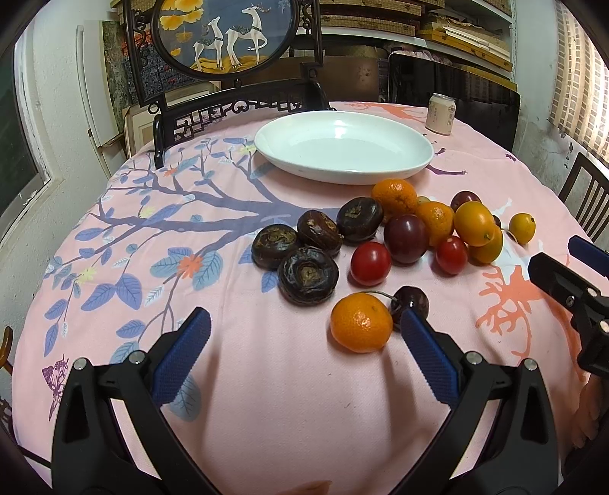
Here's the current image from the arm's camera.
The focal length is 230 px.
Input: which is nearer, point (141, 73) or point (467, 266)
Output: point (467, 266)
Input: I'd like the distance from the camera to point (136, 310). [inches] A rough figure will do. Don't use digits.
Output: six inches
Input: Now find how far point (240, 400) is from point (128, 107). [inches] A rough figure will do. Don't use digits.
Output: sixty inches
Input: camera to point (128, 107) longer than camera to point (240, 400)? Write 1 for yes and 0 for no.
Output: 1
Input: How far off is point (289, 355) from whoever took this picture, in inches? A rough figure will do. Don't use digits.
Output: five inches
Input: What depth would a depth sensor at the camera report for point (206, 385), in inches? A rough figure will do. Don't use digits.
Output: five inches
